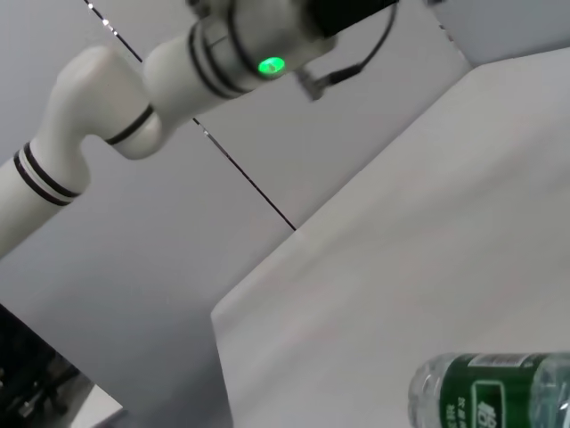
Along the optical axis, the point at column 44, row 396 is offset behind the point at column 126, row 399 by 123.4 inches.
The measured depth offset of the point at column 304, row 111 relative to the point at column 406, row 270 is 12.6 inches.
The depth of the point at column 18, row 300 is 31.4 inches.
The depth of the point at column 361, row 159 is 35.6 inches.
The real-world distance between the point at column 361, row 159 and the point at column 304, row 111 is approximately 5.0 inches.
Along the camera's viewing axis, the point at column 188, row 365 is 34.9 inches out.
